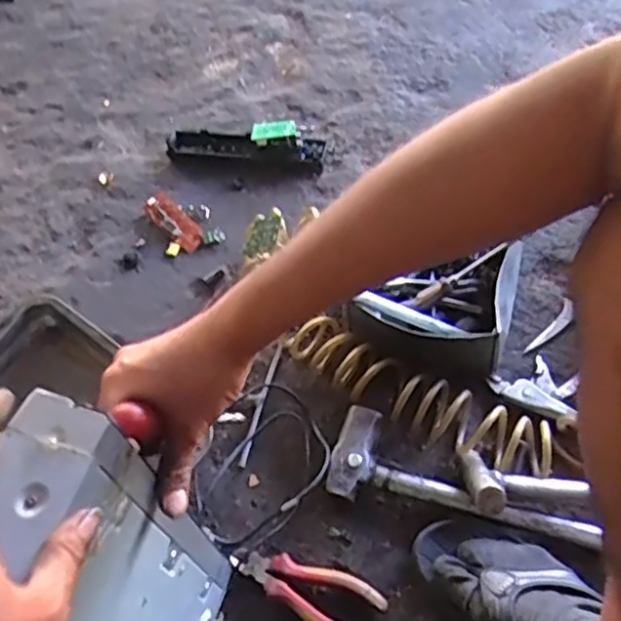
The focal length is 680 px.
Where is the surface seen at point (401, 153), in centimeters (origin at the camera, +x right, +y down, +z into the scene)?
(5.3, -9.0, 38.4)

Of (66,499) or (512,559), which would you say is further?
(512,559)

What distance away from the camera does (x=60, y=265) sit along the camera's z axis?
103.3 centimetres

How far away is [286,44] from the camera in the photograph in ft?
4.105

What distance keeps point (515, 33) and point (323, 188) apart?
1.624ft

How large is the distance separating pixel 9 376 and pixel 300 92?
66.1 cm

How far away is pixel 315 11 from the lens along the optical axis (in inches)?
50.50

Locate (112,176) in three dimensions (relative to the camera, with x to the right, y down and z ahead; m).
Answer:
(-0.321, -0.219, 1.107)

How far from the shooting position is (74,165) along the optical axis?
3.730ft

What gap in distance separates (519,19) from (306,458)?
92.1cm

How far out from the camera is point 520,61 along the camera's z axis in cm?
117.0

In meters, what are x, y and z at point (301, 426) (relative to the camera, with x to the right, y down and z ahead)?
(-0.011, 0.139, 0.826)

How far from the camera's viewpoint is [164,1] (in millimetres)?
1349

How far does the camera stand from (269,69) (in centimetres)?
122.0

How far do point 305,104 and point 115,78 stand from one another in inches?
14.30

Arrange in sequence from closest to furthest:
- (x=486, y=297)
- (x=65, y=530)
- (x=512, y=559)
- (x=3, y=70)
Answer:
(x=65, y=530) < (x=512, y=559) < (x=486, y=297) < (x=3, y=70)

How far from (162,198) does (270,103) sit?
0.280 metres

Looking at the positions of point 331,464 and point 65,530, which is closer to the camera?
point 65,530

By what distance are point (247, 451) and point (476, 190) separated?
538 millimetres

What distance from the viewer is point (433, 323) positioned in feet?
2.696

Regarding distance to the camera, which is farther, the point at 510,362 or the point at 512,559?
the point at 510,362

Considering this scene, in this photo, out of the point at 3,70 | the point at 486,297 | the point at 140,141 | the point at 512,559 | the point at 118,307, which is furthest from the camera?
the point at 3,70

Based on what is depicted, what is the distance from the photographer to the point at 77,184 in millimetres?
1111
